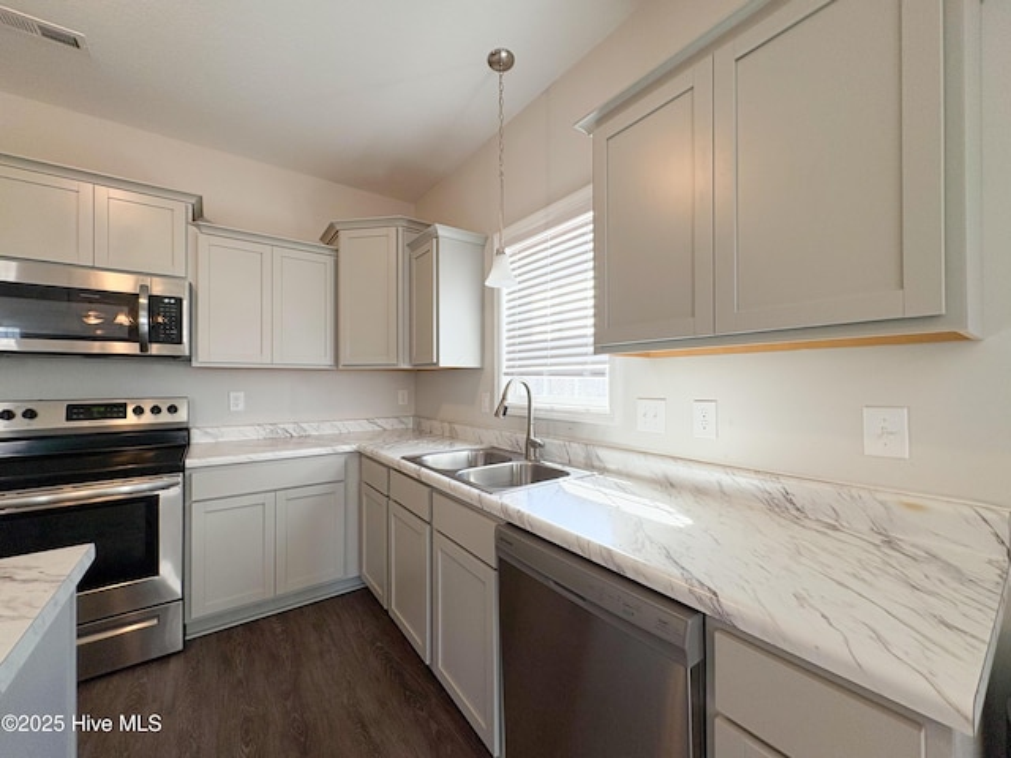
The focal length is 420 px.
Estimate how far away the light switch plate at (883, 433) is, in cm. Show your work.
Edge pixels: (886, 406), (886, 458)
Physical size ≈ 12.5 cm
Apparent size = 458 − 406 = 52 px
Distance from the camera = focal length × physical size ÷ apparent size = 420 × 12.5 ÷ 52 = 101.0 cm
